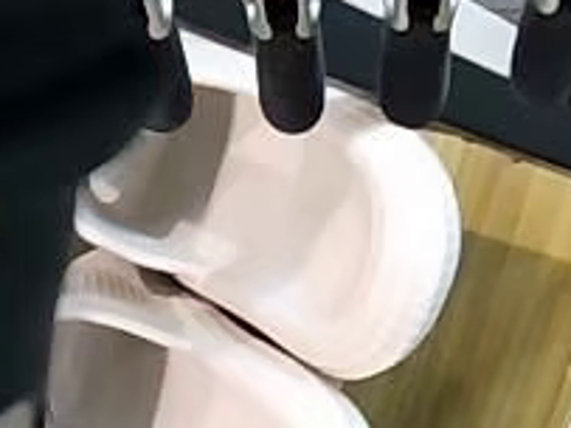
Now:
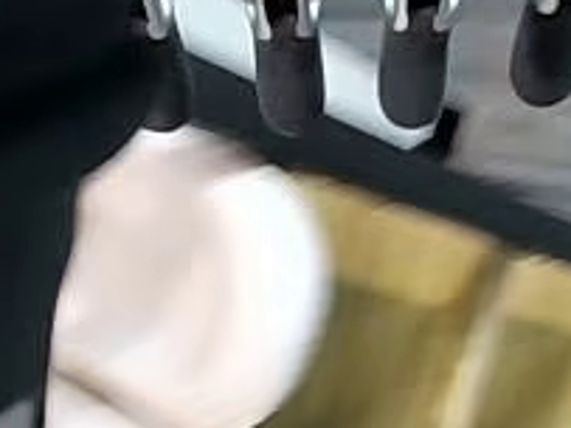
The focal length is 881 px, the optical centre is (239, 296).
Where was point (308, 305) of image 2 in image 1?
[443, 256]
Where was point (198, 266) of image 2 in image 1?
[341, 215]
